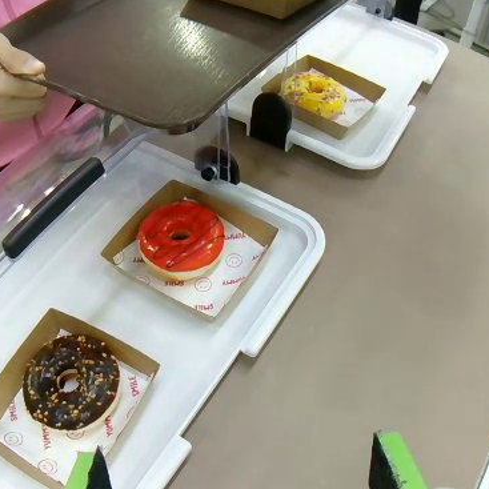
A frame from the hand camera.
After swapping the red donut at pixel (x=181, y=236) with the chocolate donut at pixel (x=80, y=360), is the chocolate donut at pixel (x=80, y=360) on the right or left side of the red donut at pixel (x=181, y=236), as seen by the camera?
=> Right.
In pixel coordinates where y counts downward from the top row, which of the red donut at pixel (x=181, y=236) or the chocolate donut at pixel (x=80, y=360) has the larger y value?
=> The chocolate donut.
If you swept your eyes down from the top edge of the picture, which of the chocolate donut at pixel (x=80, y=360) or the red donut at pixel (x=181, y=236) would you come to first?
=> The red donut.
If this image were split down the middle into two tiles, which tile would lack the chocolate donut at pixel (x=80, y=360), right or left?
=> Right.
